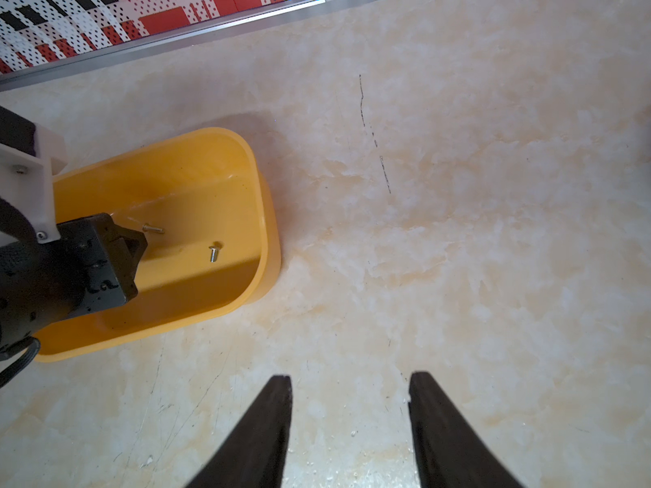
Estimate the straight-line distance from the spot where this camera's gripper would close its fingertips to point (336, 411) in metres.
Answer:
0.189

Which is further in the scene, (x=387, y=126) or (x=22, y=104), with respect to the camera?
(x=22, y=104)

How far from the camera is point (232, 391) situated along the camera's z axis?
28.1cm

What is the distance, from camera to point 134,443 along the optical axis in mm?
289

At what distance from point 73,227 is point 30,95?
0.370 m

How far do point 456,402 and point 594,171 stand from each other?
25.1 centimetres

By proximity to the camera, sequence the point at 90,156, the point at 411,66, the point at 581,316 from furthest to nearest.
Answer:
the point at 90,156, the point at 411,66, the point at 581,316

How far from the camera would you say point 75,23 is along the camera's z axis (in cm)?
42.3

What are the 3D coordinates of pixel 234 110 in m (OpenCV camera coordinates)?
(-0.113, -0.156, 0.351)

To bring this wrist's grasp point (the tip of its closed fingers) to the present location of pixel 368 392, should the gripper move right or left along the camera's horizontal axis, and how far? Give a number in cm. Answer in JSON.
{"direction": "right", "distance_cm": 3.3}

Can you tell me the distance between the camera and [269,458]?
0.257ft

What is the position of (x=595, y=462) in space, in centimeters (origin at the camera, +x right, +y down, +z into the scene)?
(22.1, 16.7, 21.0)

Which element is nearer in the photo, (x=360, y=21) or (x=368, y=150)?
(x=368, y=150)

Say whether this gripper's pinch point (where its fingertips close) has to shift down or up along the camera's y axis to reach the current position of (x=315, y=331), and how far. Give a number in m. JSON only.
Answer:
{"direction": "down", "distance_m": 0.032}

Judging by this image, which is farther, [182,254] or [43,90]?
[43,90]

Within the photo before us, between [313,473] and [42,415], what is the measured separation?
0.296 meters

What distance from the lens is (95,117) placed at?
0.392 m

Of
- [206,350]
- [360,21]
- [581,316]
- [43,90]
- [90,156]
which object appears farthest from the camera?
[43,90]

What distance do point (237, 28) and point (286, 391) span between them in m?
0.455

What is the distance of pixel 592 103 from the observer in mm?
266

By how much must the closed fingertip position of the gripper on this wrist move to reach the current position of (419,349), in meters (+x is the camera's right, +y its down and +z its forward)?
(0.082, 0.043, 0.158)

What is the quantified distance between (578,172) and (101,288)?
1.434ft

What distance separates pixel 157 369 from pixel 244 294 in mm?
157

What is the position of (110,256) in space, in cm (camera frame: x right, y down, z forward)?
(-16.2, 0.9, 22.0)

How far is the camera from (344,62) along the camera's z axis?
13.16 inches

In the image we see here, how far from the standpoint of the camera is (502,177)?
0.883 feet

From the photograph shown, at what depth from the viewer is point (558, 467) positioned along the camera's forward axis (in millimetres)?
214
